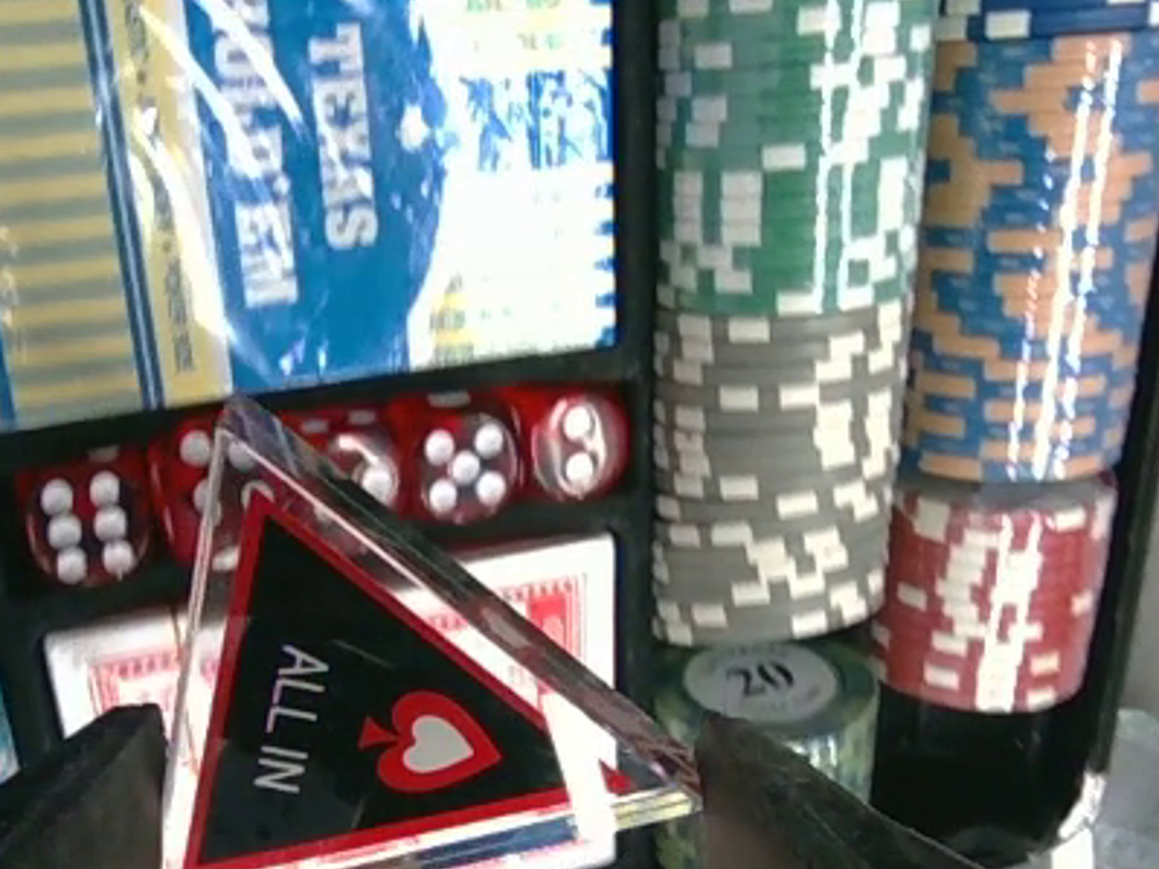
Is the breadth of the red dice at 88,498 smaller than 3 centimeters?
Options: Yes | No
Yes

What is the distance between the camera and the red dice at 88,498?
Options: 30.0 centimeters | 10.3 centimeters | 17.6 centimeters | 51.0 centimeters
17.6 centimeters

